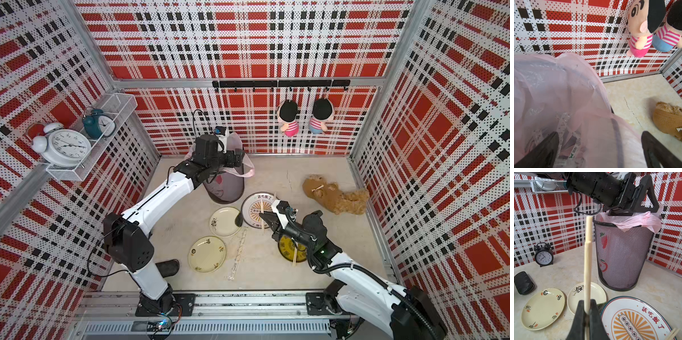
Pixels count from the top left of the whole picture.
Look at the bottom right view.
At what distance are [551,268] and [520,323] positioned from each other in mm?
287

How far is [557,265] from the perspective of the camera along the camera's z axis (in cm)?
56.4

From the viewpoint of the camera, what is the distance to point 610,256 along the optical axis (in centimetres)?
35.6

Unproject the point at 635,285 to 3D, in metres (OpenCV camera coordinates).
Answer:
(0.165, 0.122, 0.448)

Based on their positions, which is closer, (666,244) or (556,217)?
(666,244)

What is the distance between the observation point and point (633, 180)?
0.678ft

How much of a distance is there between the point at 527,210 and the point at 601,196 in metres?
0.541

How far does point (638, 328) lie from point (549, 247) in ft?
1.775

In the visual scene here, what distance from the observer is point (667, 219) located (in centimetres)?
51.9

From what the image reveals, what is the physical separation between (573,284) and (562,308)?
12.4 cm

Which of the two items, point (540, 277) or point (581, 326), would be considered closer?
point (581, 326)

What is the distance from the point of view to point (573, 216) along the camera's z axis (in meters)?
0.717

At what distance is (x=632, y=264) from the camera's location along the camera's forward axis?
35.8cm

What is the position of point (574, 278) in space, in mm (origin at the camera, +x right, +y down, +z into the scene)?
(-121, 107, 476)

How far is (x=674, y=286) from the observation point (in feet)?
1.513

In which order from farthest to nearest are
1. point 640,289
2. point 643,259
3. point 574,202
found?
1. point 574,202
2. point 640,289
3. point 643,259

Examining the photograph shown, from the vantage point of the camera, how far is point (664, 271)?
0.539 m
